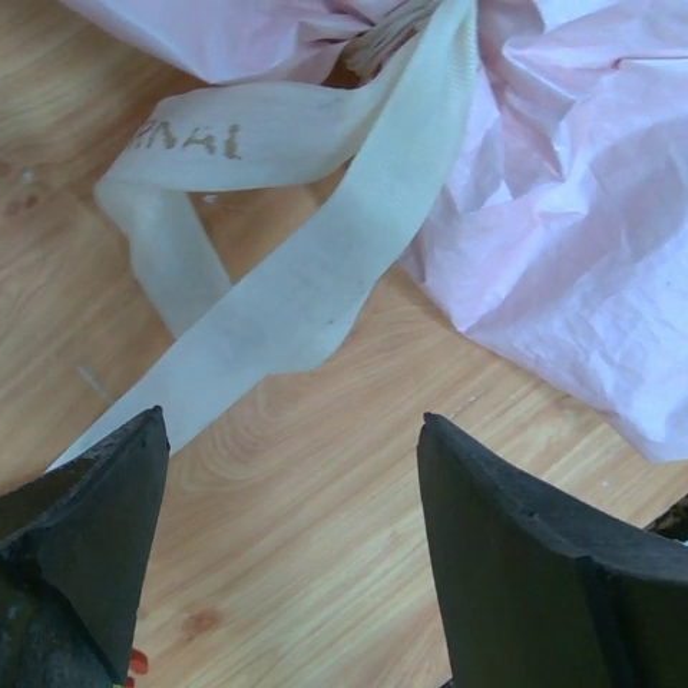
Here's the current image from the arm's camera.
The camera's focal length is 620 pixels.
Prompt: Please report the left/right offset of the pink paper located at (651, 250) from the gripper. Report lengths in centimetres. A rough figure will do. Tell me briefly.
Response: Approximately 10 cm to the right.

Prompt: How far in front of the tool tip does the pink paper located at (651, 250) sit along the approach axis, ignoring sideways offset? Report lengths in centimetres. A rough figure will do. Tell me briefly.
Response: 4 cm.

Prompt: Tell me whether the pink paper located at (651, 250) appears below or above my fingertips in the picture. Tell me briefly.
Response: The pink paper located at (651, 250) appears above the fingertips in the picture.

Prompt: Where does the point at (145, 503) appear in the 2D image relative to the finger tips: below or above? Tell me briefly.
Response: In the 2D image, the point at (145, 503) is below the finger tips.

